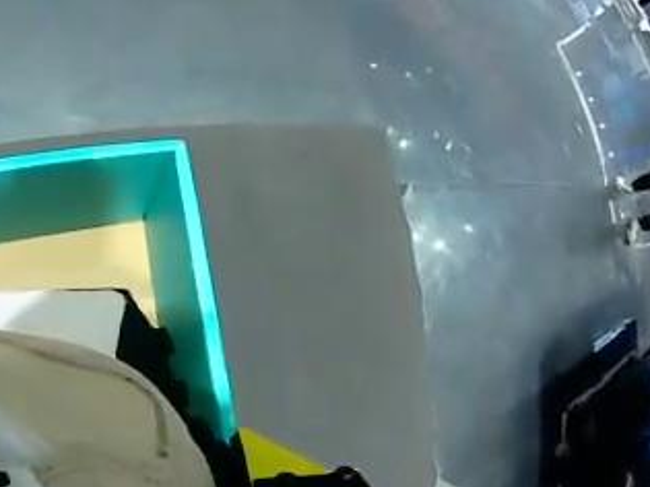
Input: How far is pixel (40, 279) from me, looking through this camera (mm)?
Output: about 283 millimeters
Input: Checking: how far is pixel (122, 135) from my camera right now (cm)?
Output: about 35.2 centimeters
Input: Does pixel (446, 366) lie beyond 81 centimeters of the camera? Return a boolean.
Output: true
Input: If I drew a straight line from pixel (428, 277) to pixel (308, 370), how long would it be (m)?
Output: about 1.084 meters
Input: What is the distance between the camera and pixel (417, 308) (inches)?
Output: about 18.9 inches
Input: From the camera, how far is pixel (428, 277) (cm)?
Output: about 142.1 centimeters
